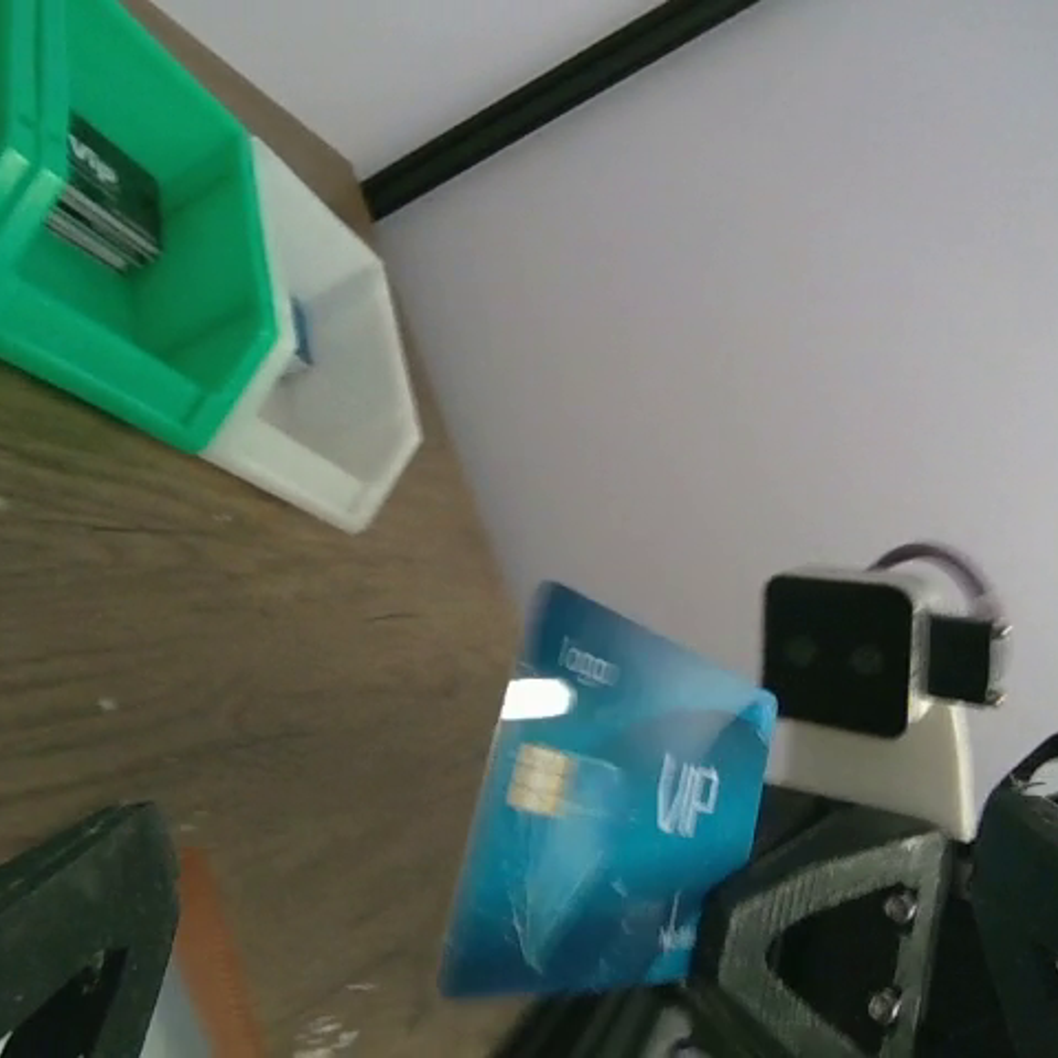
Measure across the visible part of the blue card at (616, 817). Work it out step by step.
Physical size ≈ 5.3 cm
Endpoints: (572, 992), (662, 635)
Size in pixels = √((662 − 572)² + (992 − 635)²) = 368 px
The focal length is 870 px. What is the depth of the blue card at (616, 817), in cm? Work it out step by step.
Distance from the camera = focal length × physical size / size in pixels = 870 × 5.3 / 368 = 12.5 cm
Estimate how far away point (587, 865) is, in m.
0.125
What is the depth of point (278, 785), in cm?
39.9
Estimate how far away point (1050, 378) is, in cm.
67.0
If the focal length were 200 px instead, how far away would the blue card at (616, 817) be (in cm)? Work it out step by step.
Distance from the camera = focal length × physical size / size in pixels = 200 × 5.3 / 368 = 2.9 cm
